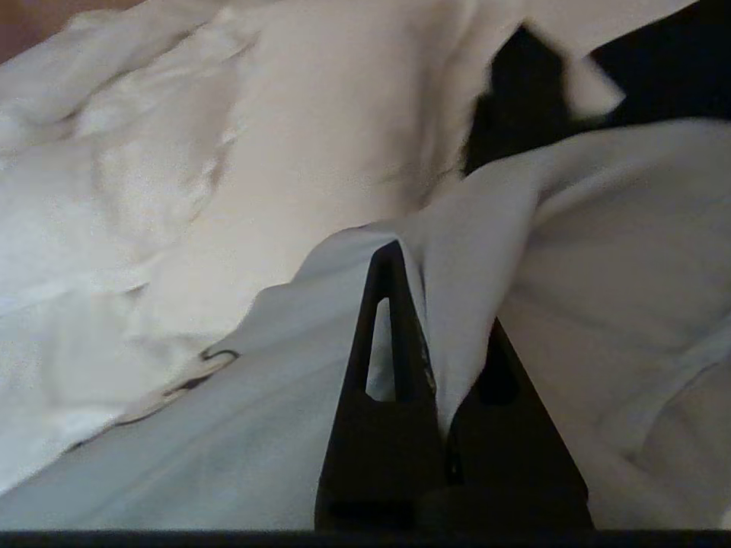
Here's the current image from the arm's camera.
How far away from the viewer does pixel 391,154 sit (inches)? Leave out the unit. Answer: 28.5
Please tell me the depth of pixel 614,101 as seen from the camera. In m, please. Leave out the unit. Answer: 0.713
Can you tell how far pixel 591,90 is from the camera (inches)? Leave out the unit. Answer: 29.2
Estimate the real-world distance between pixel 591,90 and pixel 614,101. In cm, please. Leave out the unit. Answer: 4.5
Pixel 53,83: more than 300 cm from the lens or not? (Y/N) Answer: N
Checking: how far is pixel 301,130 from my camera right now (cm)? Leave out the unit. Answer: 73.5
